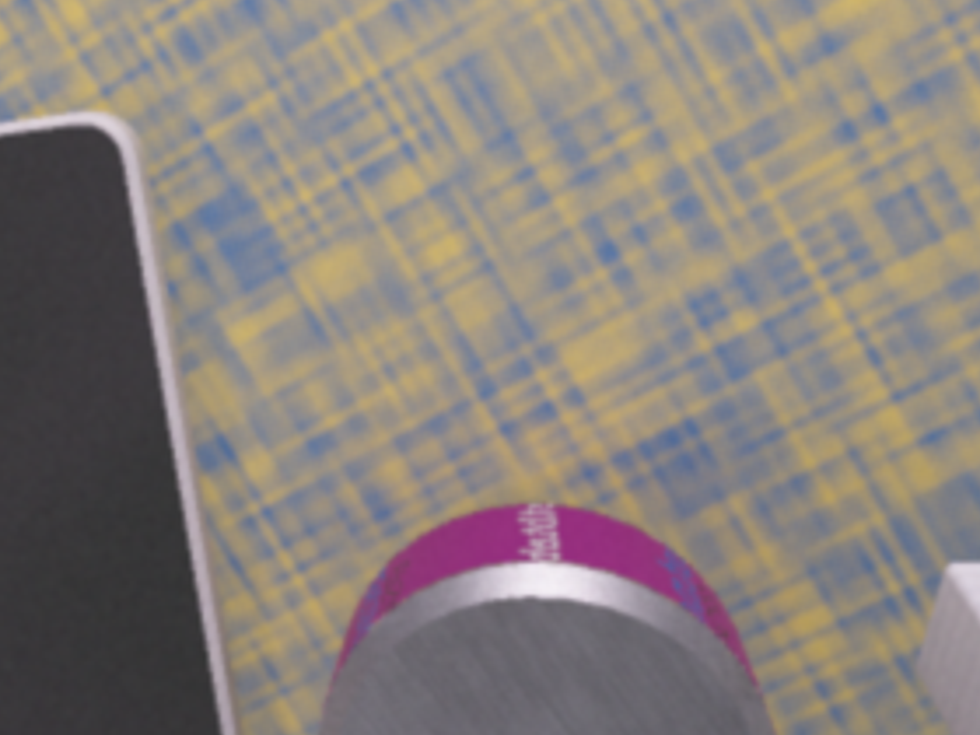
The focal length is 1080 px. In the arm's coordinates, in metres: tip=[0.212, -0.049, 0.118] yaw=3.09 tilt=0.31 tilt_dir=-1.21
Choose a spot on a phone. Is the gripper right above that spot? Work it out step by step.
Phone: at (36, 449)
Where the gripper would land: (483, 360)
Offset right in the image ≈ -0.092 m
Offset up in the image ≈ -0.022 m
Image right, in the arm's axes = (cos(yaw), sin(yaw)) = (cos(3.09), sin(3.09)) = (-0.999, 0.052)
Image up, in the arm's axes = (-sin(yaw), cos(yaw)) = (-0.052, -0.999)
Move = offset right · image right + offset up · image up = -0.092 · (-0.999, 0.052) + (-0.022) · (-0.052, -0.999) = (0.093, 0.017) m
New position = tip + move = (0.212, -0.049) + (0.093, 0.017) = (0.305, -0.032) m
Distance to move = √(0.093² + 0.017²) = 0.095 m
Lined up (within 0.02 m)? 0.095 ≥ 0.02, so no
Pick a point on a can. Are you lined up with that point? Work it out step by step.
Can: at (547, 719)
Where the gripper would land: (483, 360)
Offset right in the image ≈ 0.014 m
Offset up in the image ≈ -0.055 m
Image right, in the arm's axes = (cos(yaw), sin(yaw)) = (cos(3.09), sin(3.09)) = (-0.999, 0.052)
Image up, in the arm's axes = (-sin(yaw), cos(yaw)) = (-0.052, -0.999)
Move = offset right · image right + offset up · image up = 0.014 · (-0.999, 0.052) + (-0.055) · (-0.052, -0.999) = (-0.011, 0.056) m
New position = tip + move = (0.212, -0.049) + (-0.011, 0.056) = (0.201, 0.007) m
Distance to move = √((-0.011)² + 0.056²) = 0.057 m
Lined up (within 0.02 m)? 0.057 ≥ 0.02, so no
